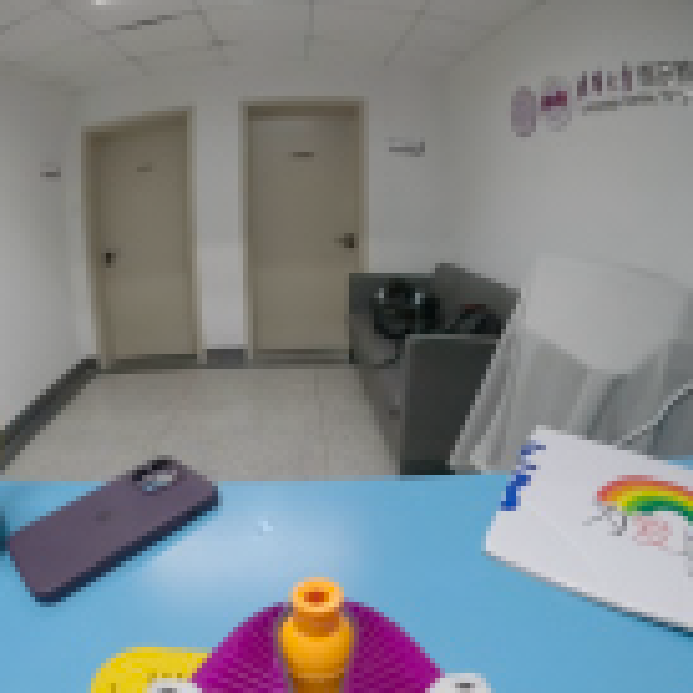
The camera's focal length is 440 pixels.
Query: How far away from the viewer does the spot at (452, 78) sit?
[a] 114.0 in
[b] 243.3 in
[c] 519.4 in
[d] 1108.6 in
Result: [a]
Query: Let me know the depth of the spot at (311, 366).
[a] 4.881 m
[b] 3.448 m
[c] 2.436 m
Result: [b]
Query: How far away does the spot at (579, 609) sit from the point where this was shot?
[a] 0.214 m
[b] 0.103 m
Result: [a]
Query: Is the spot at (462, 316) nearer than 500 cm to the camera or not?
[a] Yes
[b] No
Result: [a]
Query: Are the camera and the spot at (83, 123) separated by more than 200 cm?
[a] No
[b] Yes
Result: [b]
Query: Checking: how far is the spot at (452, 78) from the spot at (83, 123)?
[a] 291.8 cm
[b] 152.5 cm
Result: [a]
